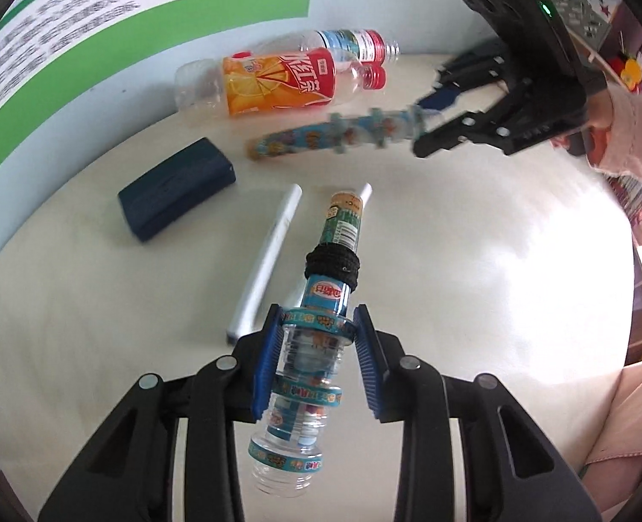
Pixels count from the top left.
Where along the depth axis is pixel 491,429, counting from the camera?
5.0 cm
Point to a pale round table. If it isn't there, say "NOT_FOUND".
467,285
